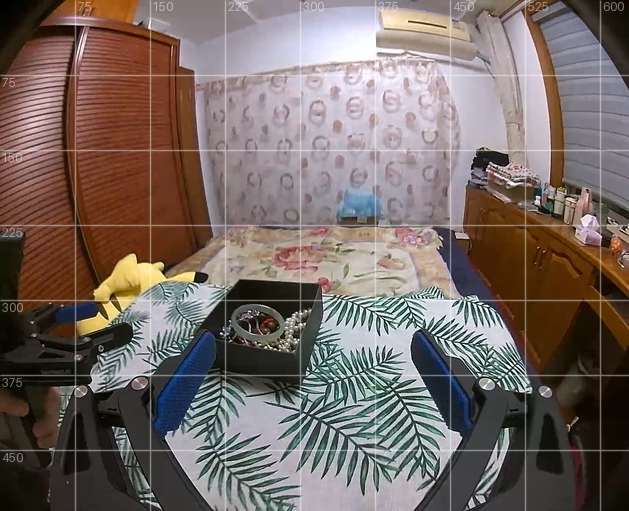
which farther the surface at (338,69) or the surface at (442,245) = surface at (338,69)
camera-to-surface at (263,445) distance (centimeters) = 18.2
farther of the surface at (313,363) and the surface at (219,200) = surface at (219,200)
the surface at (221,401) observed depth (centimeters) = 22.9
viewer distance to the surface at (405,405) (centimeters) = 20.8
